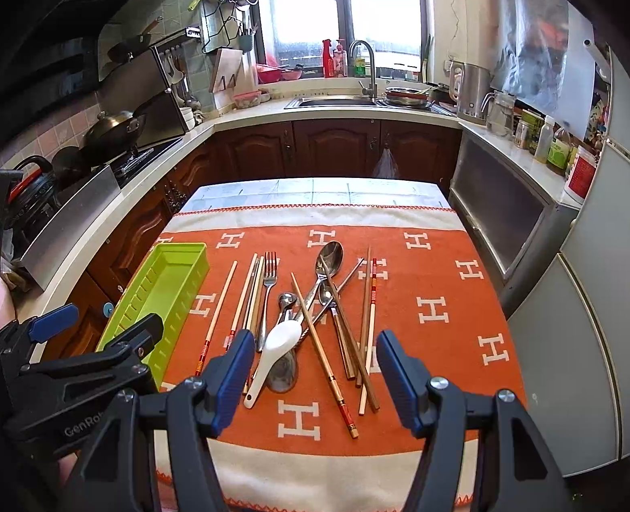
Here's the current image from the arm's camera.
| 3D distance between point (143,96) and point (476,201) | 54.5 in |
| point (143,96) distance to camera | 25.8 in |
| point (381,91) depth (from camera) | 45.6 in |
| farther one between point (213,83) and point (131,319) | point (213,83) |
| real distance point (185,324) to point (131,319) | 4.3 in |
